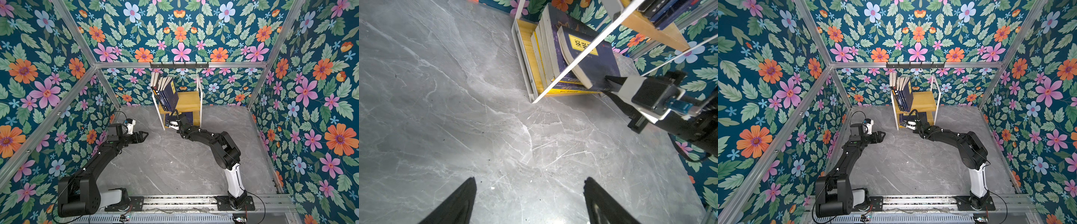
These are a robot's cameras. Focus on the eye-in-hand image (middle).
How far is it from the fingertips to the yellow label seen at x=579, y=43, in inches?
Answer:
Looks like 10.4 in.
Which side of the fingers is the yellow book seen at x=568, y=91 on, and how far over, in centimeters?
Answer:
Roughly 9.2 cm to the right for the yellow book seen at x=568, y=91.
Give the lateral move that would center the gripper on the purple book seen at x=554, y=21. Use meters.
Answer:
Maybe 0.052 m to the right.
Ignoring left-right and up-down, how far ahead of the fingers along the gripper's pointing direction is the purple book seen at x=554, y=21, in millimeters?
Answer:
Still 244 mm.
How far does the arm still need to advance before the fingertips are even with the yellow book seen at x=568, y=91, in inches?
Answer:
Close to 8.8 in.
